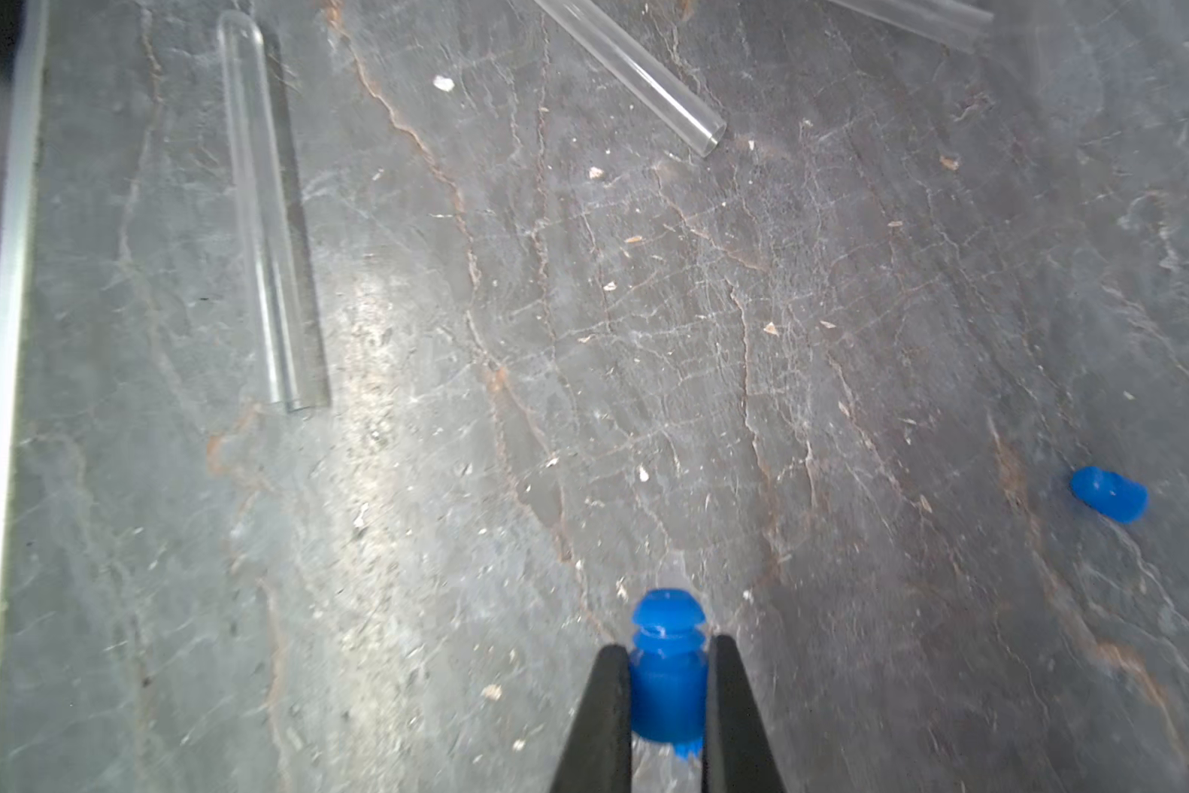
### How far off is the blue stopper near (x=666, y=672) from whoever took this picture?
Maybe 0.09 metres.

